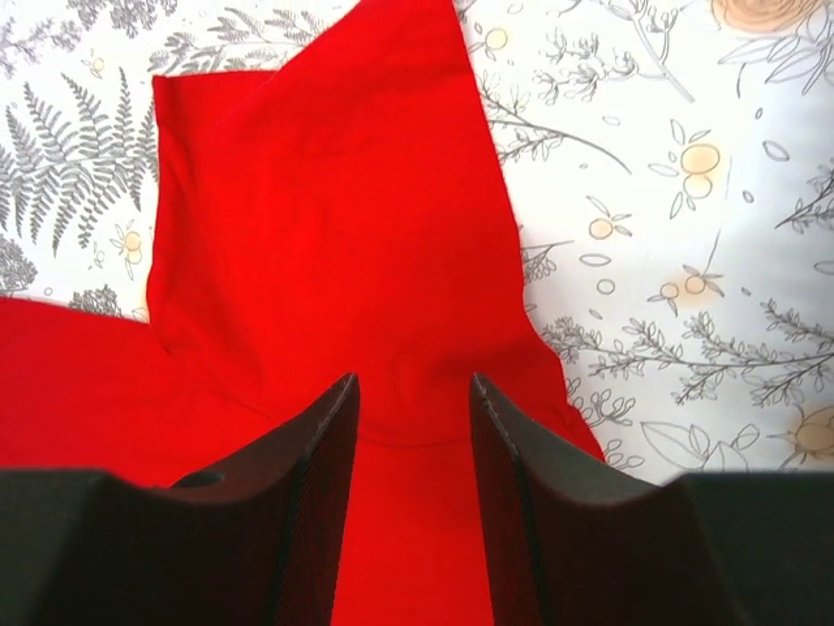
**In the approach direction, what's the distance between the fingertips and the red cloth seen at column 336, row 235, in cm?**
9.7

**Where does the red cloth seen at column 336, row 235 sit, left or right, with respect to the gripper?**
left

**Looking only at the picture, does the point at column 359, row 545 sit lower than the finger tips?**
yes

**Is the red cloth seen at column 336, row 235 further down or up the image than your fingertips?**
up

